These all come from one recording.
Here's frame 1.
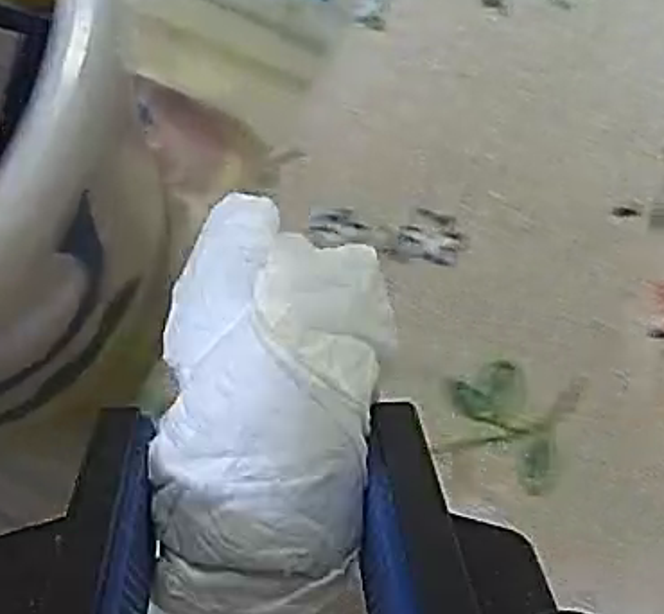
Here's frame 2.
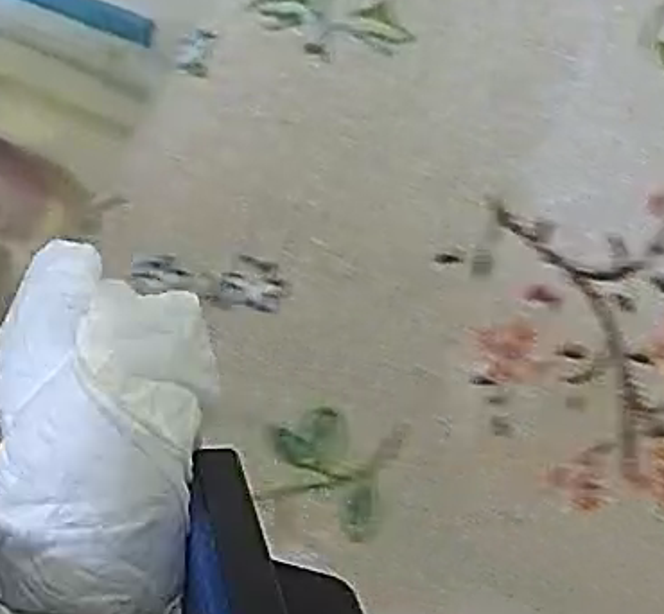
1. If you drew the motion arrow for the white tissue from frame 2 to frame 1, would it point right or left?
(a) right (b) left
(a) right
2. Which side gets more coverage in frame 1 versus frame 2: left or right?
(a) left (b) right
(a) left
